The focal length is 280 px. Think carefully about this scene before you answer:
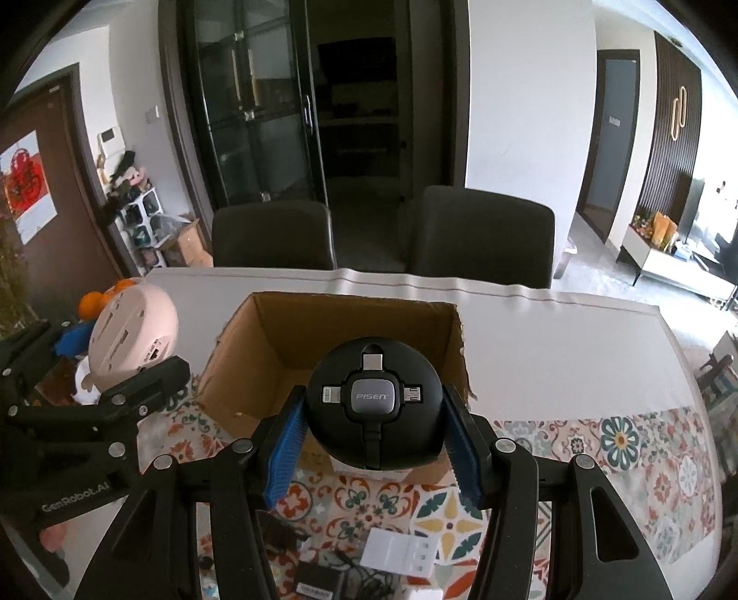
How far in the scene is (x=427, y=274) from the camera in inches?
28.79

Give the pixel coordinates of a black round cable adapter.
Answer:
[374, 405]

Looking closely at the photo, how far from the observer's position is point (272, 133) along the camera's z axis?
3.935 feet

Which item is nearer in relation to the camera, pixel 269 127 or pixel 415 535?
pixel 415 535

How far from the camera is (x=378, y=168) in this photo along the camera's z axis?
2.871m

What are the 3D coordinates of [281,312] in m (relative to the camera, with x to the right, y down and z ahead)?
(-0.108, -0.007, 0.325)

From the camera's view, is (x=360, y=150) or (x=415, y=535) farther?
(x=360, y=150)

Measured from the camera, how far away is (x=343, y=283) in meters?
0.560

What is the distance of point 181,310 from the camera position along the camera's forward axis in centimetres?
53.9

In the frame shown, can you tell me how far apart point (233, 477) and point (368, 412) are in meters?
0.051

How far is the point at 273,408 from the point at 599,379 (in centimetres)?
51.8

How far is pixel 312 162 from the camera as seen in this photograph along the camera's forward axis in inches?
50.72

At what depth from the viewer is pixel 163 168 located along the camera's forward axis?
4.096 feet

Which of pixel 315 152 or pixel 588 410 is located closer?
pixel 588 410

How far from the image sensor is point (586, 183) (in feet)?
7.948

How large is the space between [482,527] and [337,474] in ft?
0.603

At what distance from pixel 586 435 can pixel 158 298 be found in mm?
491

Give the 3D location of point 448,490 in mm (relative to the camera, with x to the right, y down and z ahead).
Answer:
(88, 202, 282)
